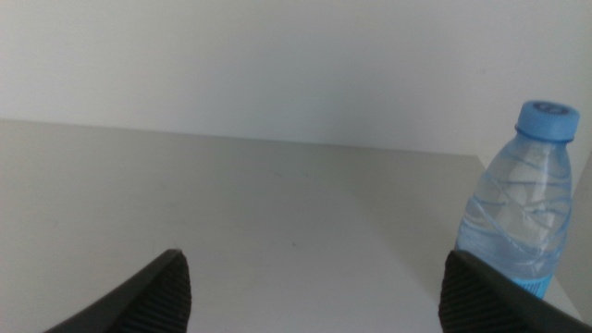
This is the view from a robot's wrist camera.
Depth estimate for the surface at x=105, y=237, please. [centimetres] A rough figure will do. Approx. 38 cm.
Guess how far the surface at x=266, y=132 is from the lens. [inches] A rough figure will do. Approx. 23 in.
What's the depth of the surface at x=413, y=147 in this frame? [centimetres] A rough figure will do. Approx. 58 cm.
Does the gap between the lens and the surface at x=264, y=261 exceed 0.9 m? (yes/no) No.
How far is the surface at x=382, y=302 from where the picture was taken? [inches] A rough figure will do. Approx. 13 in.
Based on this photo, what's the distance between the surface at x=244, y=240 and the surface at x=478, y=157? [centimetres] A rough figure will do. Approx. 36 cm.
